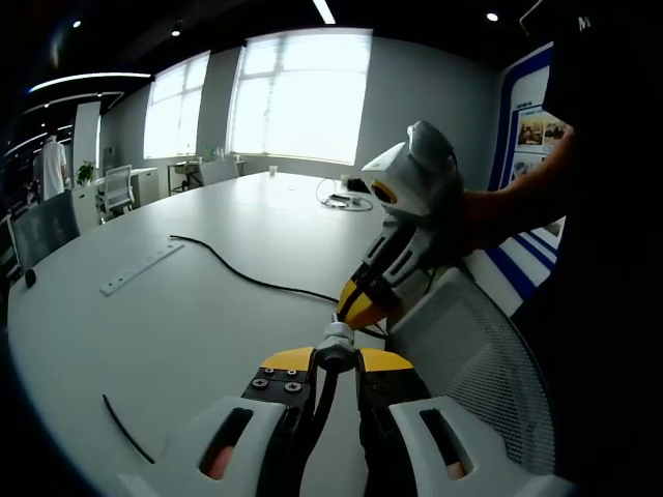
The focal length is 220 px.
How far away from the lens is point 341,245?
67.1 centimetres

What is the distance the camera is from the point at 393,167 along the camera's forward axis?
156 mm

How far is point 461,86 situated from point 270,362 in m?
2.714

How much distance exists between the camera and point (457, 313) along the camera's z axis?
25.2 centimetres

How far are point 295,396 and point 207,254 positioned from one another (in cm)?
55.2

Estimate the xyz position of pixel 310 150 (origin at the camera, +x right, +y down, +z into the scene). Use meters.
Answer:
(-0.298, -1.192, 2.407)

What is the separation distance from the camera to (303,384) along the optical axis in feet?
0.254

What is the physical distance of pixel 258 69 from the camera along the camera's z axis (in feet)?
6.733

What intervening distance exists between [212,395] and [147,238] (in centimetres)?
60.6

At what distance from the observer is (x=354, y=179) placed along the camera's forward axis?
1.640 meters

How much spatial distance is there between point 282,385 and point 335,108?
2.653 metres

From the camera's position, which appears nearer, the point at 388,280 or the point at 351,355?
the point at 351,355

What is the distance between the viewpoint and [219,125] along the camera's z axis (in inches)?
95.45

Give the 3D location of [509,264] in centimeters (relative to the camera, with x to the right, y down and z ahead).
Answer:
(139.1, 10.9, 135.4)

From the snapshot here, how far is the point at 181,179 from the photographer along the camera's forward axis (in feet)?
9.076

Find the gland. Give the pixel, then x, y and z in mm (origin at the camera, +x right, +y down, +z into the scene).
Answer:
(336, 347), at (0, 51, 109)

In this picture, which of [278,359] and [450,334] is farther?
[450,334]
